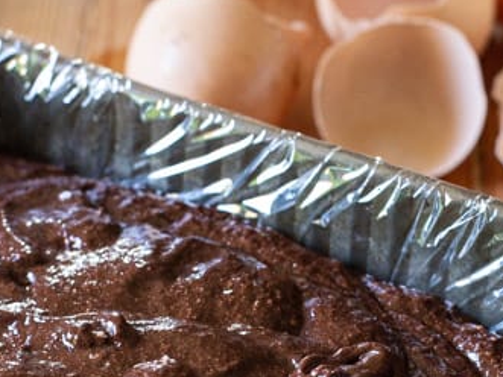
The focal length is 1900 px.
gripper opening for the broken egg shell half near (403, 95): 44 millimetres
